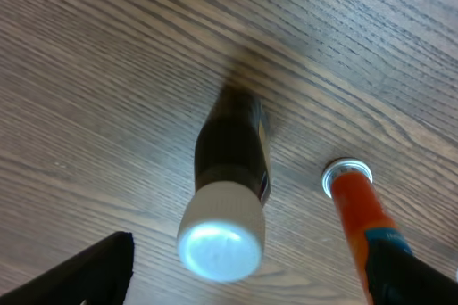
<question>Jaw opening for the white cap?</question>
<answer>2.7 cm</answer>
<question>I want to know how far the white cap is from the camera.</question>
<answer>8.7 cm</answer>
